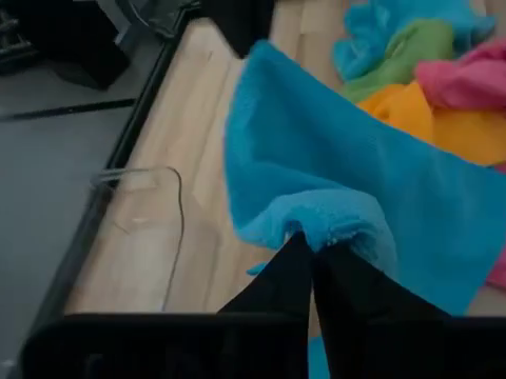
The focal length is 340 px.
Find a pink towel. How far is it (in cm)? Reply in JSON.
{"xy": [505, 79], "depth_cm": 28.5}
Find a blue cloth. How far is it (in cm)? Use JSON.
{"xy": [375, 19], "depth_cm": 51.0}
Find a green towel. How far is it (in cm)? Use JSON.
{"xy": [423, 42], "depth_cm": 40.0}
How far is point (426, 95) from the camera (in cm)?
31.3
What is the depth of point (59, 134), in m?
2.142
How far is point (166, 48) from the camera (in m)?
0.648
